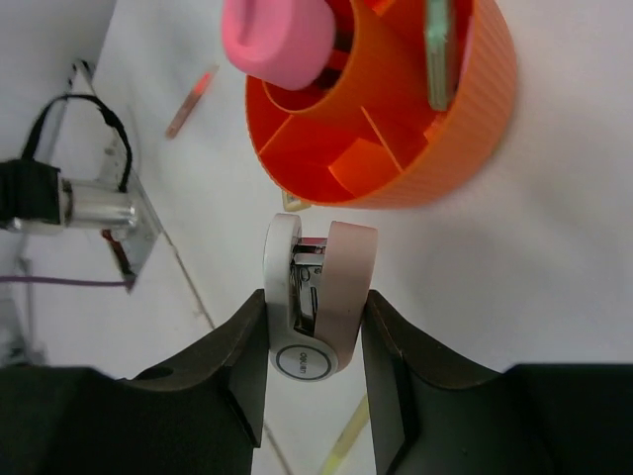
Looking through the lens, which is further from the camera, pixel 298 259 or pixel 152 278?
pixel 152 278

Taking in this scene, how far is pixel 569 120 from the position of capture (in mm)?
217

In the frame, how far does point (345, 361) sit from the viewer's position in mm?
137

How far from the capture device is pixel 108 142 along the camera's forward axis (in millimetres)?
597

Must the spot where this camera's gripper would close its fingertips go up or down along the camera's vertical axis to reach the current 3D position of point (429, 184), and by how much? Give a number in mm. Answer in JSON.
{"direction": "up", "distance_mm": 51}

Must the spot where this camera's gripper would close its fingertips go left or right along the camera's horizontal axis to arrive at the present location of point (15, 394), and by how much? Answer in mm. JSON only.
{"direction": "left", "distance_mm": 23}

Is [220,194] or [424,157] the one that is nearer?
[424,157]

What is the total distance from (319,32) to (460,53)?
0.257 feet

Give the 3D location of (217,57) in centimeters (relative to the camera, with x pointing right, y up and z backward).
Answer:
(-11.7, 20.3, -42.6)

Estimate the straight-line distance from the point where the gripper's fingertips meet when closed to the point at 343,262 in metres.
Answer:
0.036

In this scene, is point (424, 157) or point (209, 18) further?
point (209, 18)

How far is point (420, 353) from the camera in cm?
8.5

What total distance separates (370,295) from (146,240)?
45.9 centimetres

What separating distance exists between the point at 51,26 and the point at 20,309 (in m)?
0.647

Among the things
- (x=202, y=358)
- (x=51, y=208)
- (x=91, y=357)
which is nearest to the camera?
(x=202, y=358)

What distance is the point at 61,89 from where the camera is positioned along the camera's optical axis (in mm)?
726

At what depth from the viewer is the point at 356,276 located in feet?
0.391

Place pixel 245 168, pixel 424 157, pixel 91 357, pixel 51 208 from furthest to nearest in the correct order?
pixel 91 357, pixel 51 208, pixel 245 168, pixel 424 157

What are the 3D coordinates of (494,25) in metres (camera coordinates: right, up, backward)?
(0.074, 0.094, -0.167)

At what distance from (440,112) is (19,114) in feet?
2.697

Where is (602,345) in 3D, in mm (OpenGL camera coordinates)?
(151, -56, -207)

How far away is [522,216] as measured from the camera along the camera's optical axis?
0.763ft

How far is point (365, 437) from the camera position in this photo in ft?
0.994

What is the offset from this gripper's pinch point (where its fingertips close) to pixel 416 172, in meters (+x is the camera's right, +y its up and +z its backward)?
(0.046, 0.054, -0.030)

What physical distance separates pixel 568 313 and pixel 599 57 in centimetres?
14.0

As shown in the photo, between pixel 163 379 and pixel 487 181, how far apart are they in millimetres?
230

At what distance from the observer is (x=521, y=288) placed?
0.233m
